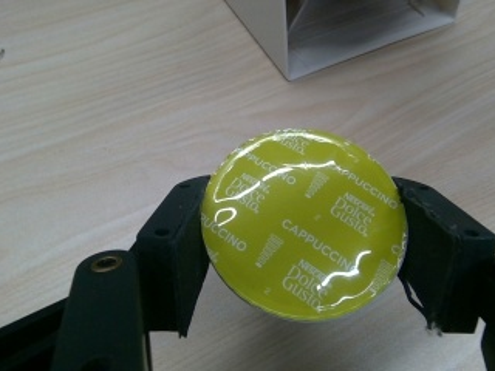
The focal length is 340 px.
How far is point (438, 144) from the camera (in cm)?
18.4
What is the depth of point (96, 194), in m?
0.17
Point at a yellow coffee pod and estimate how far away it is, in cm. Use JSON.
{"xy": [305, 220], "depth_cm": 8.2}
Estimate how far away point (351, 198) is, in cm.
8.4
